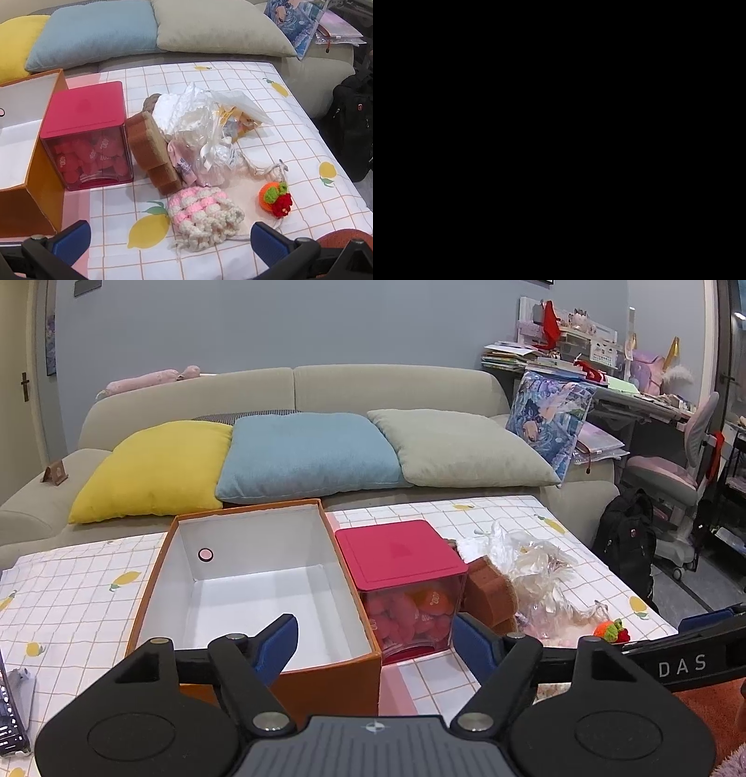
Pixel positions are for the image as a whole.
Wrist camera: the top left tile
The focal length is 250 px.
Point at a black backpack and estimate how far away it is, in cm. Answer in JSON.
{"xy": [354, 120], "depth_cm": 72.5}
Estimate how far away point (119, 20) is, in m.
0.677
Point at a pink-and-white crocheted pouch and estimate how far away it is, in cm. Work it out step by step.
Location: (202, 213)
Endpoints: (172, 224), (242, 209)
Size in pixels = √((242 − 172)² + (224 − 209)²) = 72 px
True size ≈ 9.0 cm
Distance = focal length × true size ÷ size in pixels = 250 × 9.0 ÷ 72 = 31.2 cm
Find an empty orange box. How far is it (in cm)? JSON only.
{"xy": [9, 145], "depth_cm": 45.1}
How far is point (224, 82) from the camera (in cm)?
59.1
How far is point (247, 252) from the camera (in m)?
0.301
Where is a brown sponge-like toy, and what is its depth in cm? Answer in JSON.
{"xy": [156, 152], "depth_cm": 29.9}
